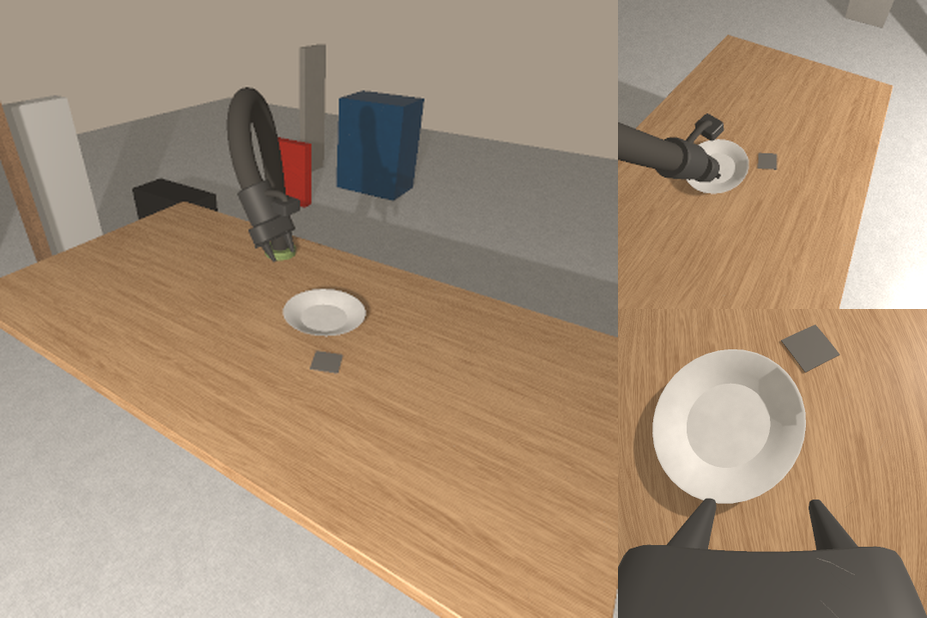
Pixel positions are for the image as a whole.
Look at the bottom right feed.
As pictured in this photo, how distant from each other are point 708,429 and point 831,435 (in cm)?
15.4

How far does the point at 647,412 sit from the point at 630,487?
11.0cm

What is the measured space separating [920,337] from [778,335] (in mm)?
242

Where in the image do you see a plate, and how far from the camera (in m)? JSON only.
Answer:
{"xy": [729, 426], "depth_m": 0.264}

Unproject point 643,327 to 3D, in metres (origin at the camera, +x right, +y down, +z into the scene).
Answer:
(-0.216, -0.229, 0.274)

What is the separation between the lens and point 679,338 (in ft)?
0.89

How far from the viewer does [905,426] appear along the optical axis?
0.27 metres

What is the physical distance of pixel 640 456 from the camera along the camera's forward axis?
269mm

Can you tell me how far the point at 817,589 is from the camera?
0.142 feet

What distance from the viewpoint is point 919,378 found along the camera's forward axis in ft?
0.87

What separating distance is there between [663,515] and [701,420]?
13.8 cm

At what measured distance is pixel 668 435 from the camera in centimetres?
25.5

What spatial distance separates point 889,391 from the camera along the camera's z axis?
0.27 m

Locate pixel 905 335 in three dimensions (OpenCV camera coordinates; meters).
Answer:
(0.217, -0.205, 0.267)

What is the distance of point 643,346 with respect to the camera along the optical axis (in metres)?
0.27

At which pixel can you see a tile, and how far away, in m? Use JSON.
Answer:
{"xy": [810, 348], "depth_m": 0.266}
